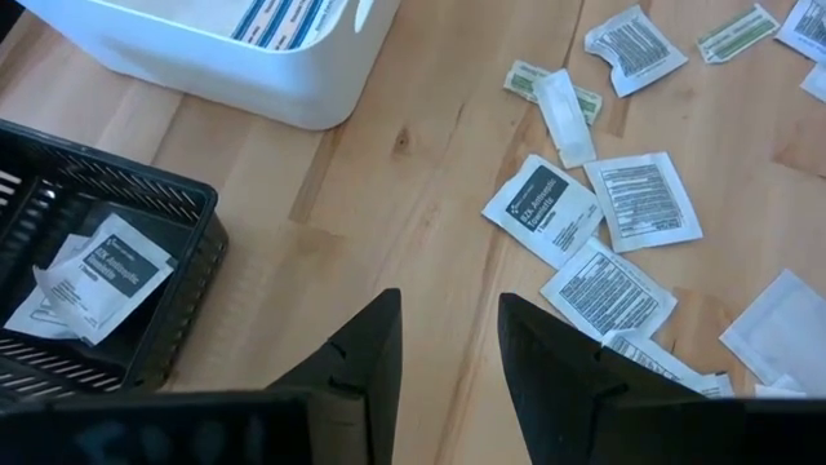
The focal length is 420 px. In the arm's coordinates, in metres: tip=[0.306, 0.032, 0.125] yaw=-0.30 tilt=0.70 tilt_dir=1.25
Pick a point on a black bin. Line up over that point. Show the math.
Black bin: pixel (70, 185)
Where the gripper would land: (433, 350)
Error right in the picture ≈ -0.207 m
Error up in the picture ≈ 0.089 m
Picture right, in the arm's axes = (cos(yaw), sin(yaw)) = (cos(-0.30), sin(-0.30)) = (0.955, -0.296)
Picture up, in the arm's axes = (-sin(yaw), cos(yaw)) = (0.296, 0.955)
Move = error right * picture right + error up * picture up = -0.207 * (0.955, -0.296) + 0.089 * (0.296, 0.955) = (-0.171, 0.146) m
New position = tip + move = (0.306, 0.032) + (-0.171, 0.146) = (0.135, 0.178) m
Distance to move = sqrt((-0.171)^2 + 0.146^2) = 0.225 m
Lined up before the move (within 0.02 m)? 0.225 >= 0.02, so no
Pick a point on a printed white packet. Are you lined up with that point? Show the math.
Printed white packet: pixel (543, 207)
Where the gripper would land: (433, 350)
Error right in the picture ≈ 0.064 m
Error up in the picture ≈ 0.077 m
Picture right, in the arm's axes = (cos(yaw), sin(yaw)) = (cos(-0.30), sin(-0.30)) = (0.955, -0.296)
Picture up, in the arm's axes = (-sin(yaw), cos(yaw)) = (0.296, 0.955)
Move = error right * picture right + error up * picture up = 0.064 * (0.955, -0.296) + 0.077 * (0.296, 0.955) = (0.084, 0.055) m
New position = tip + move = (0.306, 0.032) + (0.084, 0.055) = (0.390, 0.087) m
Distance to move = sqrt(0.084^2 + 0.055^2) = 0.100 m
Lined up (within 0.02 m)? 0.100 >= 0.02, so no
